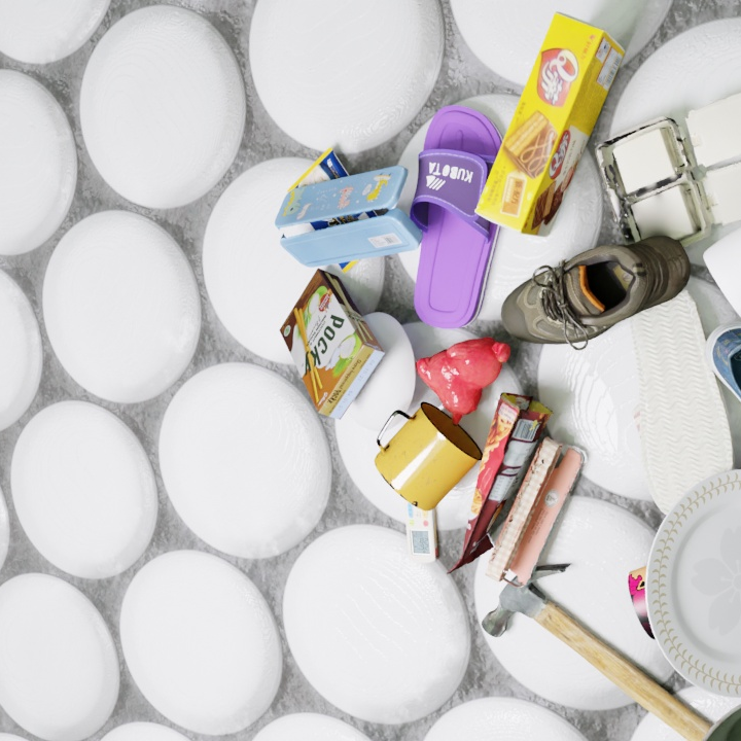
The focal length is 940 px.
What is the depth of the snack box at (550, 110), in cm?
105.5
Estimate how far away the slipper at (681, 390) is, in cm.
107.2
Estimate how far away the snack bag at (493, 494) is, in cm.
111.2
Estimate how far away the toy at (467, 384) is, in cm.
113.1
